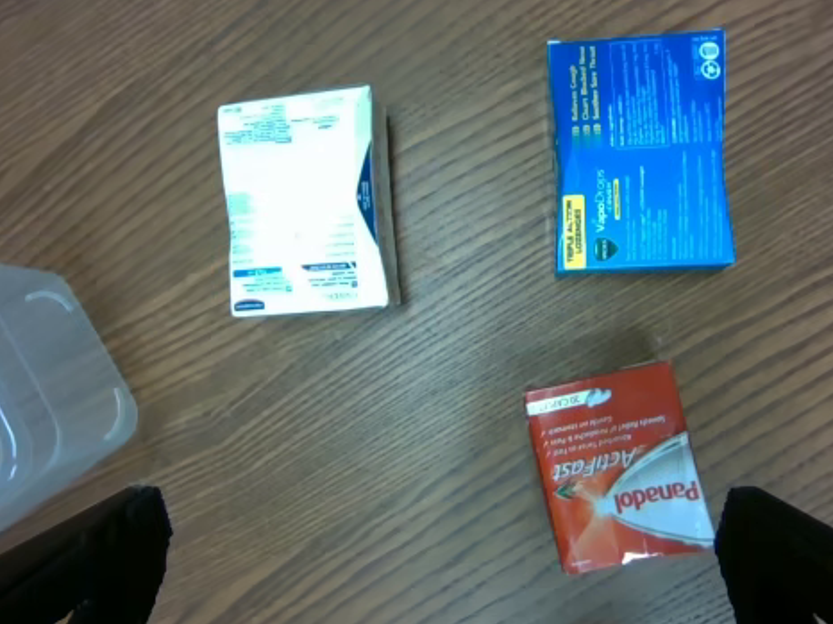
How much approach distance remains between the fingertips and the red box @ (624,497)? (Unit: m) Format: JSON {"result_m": 0.136}
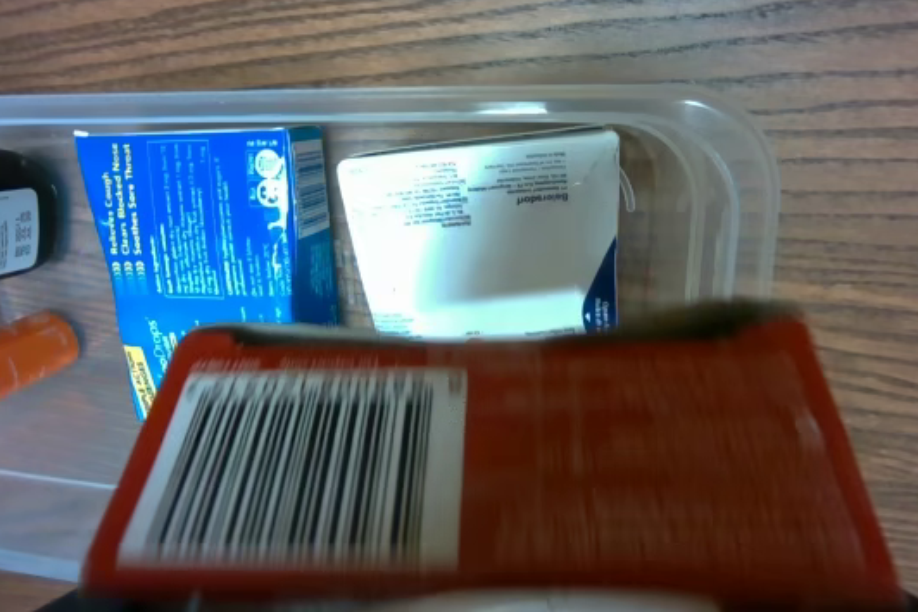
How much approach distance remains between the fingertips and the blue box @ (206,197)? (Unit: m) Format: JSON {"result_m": 0.114}
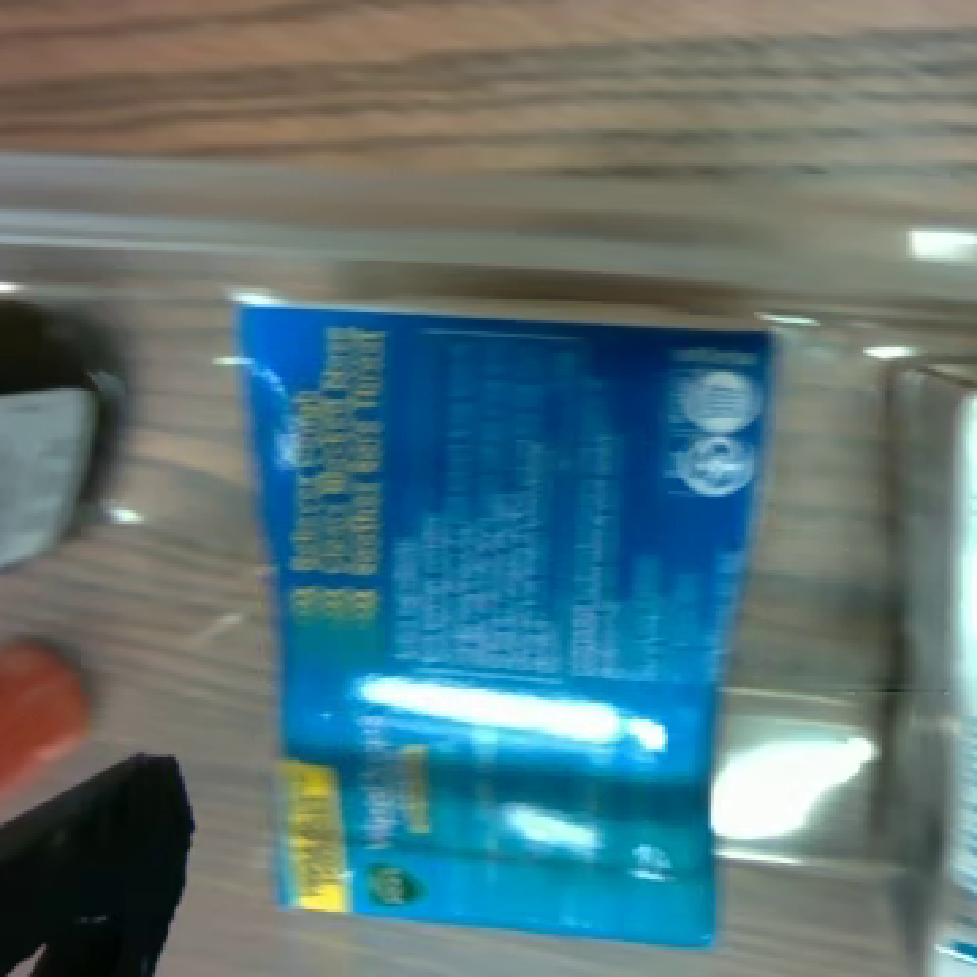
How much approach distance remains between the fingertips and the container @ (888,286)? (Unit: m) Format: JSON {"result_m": 0.091}
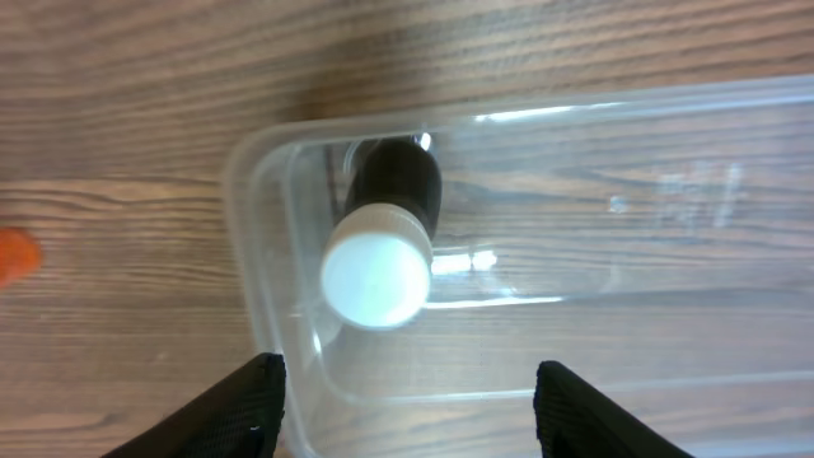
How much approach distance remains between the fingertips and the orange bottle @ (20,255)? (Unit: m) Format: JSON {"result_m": 0.117}
